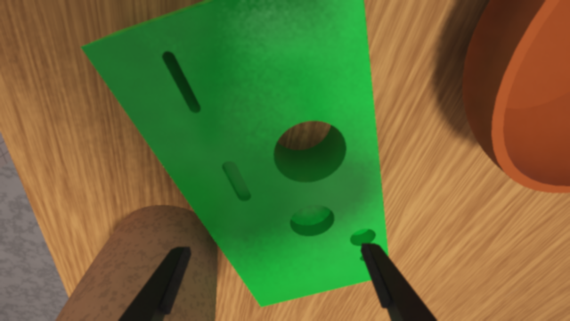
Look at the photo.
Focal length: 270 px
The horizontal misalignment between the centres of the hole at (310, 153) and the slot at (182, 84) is 6.9 centimeters.
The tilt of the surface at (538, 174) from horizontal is 84 degrees.
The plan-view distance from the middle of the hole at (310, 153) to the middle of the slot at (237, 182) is 4.2 centimeters.
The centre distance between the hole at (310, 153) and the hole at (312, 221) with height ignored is 5.1 centimeters.
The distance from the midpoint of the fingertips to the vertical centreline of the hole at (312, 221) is 4.3 centimeters.
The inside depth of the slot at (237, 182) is 0.4 centimeters.
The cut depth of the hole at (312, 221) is 1.0 centimeters.
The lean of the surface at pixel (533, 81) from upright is 90 degrees.
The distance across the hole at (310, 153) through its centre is 3.8 centimeters.
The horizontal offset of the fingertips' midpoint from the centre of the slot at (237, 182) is 1.8 centimeters.
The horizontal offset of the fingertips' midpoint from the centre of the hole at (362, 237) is 8.2 centimeters.
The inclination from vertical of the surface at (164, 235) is 5 degrees.
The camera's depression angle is 55 degrees.
